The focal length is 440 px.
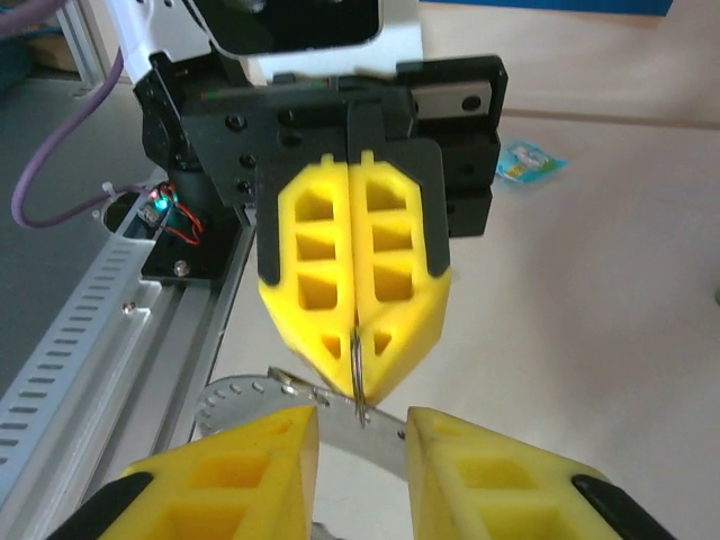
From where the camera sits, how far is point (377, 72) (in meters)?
0.150

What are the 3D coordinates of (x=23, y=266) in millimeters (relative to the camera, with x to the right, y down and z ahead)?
(-288, -3, 377)

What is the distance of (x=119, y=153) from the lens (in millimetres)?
512

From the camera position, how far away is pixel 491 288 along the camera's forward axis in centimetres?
38.5

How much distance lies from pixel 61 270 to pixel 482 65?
383 mm

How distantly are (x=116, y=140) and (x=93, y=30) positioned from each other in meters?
0.205

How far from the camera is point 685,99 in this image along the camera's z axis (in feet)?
2.164

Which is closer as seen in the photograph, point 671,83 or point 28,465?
point 28,465

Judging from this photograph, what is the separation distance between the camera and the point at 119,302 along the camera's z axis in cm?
35.4

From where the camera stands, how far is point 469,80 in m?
0.142

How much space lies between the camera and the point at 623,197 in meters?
0.496

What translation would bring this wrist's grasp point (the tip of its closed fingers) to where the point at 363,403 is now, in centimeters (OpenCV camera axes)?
(0.0, -0.2, 1.0)

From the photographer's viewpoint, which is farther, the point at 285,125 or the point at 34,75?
the point at 34,75

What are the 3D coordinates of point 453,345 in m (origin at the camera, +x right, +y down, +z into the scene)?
(0.074, 0.058, 0.339)

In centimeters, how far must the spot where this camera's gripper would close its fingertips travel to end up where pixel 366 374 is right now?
1.4

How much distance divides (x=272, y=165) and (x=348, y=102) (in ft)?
0.105

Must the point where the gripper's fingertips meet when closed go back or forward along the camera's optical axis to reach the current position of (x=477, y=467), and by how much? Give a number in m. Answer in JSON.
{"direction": "back", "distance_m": 0.023}

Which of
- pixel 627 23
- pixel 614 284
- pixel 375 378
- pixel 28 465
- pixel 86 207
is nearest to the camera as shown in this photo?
pixel 375 378

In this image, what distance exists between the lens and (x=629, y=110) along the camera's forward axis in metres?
0.673

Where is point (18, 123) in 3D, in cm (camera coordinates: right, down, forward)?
(-42.8, -18.5, 55.2)

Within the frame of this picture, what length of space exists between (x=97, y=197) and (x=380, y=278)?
42.2 centimetres

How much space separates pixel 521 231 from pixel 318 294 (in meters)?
0.374

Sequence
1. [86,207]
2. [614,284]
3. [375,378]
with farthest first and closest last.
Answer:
[86,207]
[614,284]
[375,378]

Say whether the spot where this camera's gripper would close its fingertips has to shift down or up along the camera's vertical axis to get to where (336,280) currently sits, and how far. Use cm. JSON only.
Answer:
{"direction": "up", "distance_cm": 3.1}

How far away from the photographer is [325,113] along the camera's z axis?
0.136 m

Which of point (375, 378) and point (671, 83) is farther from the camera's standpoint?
point (671, 83)

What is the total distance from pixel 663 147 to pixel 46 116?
2.675 ft
